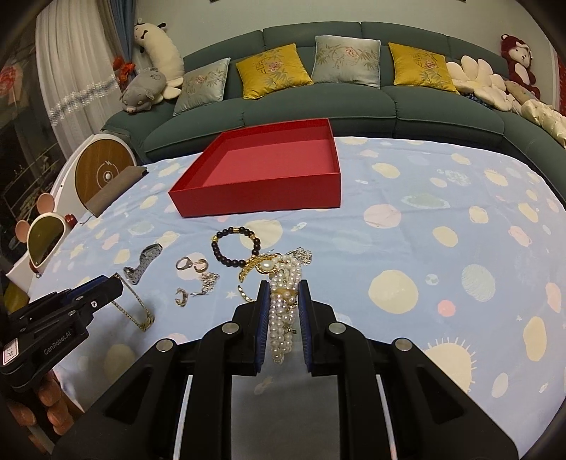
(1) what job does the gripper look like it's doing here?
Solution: picking up jewelry
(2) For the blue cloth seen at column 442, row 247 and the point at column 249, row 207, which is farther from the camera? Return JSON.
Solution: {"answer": "point at column 249, row 207"}
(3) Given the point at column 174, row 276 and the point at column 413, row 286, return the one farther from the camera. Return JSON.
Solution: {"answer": "point at column 174, row 276"}
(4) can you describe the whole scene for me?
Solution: a black gripper is over a table with a pale blue dotted cover, with a bunch of pearl-like beads between its jaws. other jewelry, including a dark beaded bracelet and some rings, lies nearby, and a red open box sits further back. behind the table there's a long green sofa with yellow and pale cushions and some stuffed toys.
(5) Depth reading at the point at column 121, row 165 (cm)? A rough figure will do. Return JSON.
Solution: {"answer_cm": 99}
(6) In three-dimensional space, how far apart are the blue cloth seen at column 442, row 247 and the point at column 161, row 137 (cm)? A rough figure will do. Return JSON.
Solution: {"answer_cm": 134}
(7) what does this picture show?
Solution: a black gripper at a dotted table with jewelry and a red open box on it, in front of a green sofa.
